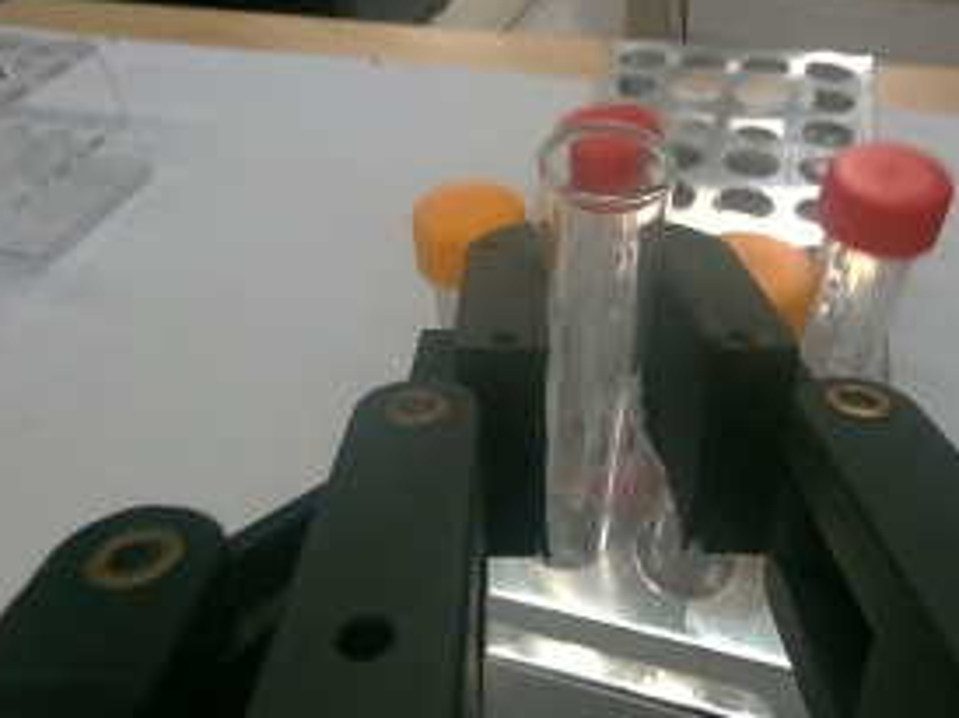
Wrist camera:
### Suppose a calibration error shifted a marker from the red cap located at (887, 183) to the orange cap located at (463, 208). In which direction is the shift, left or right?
left

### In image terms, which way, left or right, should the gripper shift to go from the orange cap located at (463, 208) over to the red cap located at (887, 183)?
right

